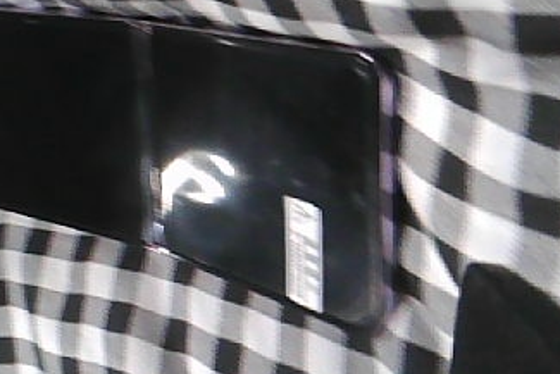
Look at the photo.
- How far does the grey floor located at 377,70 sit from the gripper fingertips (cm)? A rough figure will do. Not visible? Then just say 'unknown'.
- unknown
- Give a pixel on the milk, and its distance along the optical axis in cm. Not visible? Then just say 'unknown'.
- unknown
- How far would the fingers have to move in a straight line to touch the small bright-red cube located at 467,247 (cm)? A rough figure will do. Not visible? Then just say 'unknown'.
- unknown
